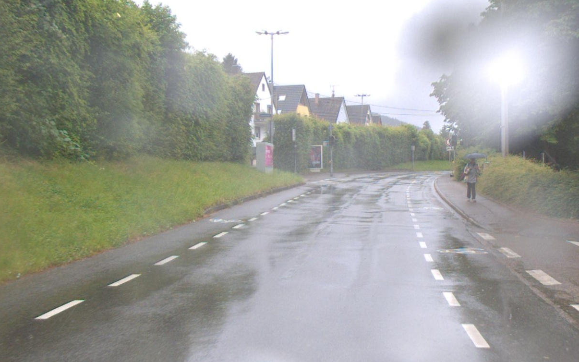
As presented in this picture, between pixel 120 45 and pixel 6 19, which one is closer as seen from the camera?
pixel 6 19

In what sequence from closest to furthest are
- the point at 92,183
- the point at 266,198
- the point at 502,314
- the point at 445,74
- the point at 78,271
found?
1. the point at 502,314
2. the point at 78,271
3. the point at 92,183
4. the point at 266,198
5. the point at 445,74

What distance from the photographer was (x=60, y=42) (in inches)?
769

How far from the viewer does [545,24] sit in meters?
16.8

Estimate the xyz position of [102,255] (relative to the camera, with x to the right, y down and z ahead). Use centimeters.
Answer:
(-306, 116, 1313)

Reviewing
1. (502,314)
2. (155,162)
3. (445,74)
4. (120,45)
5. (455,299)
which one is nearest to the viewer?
(502,314)

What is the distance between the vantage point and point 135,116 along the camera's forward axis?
76.5 ft

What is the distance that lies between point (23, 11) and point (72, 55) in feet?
8.74

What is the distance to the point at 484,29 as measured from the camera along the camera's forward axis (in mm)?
51616

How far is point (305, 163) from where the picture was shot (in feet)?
202

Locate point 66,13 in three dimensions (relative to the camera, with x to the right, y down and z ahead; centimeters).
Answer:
(-545, -392, 1961)

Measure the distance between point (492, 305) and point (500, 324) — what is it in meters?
0.81

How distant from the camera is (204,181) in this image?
27279 mm

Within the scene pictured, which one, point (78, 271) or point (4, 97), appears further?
point (4, 97)

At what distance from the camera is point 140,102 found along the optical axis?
78.0ft

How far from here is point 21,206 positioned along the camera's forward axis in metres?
14.0

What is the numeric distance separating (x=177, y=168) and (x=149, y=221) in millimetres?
11944

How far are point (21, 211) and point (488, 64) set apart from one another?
38512mm

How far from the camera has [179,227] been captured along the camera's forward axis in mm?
17981

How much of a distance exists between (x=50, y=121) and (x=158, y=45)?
10210mm

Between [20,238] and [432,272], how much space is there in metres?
6.34

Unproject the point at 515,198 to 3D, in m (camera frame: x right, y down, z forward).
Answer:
(7.01, 0.52, 23.54)

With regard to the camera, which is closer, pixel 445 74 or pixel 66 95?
pixel 66 95
